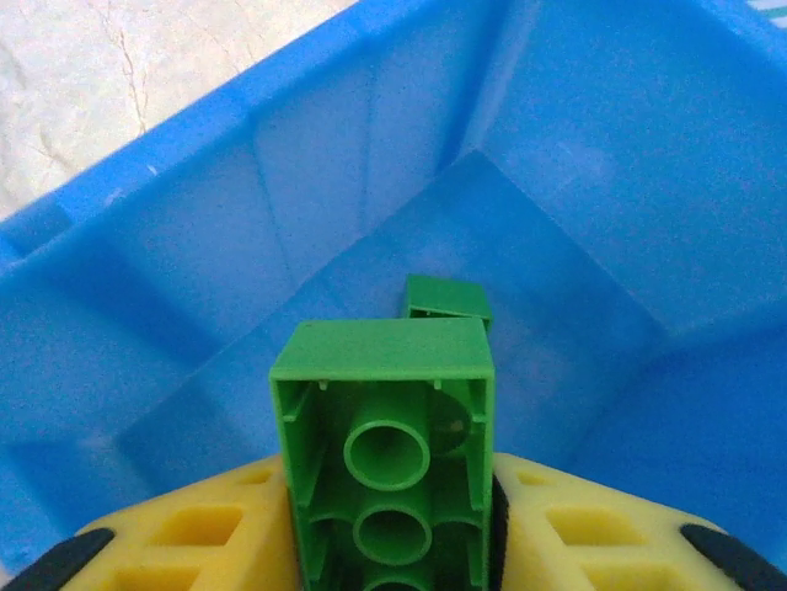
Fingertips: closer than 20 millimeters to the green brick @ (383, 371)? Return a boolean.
false
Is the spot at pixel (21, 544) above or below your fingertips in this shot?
below
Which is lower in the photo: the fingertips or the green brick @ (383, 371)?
the fingertips
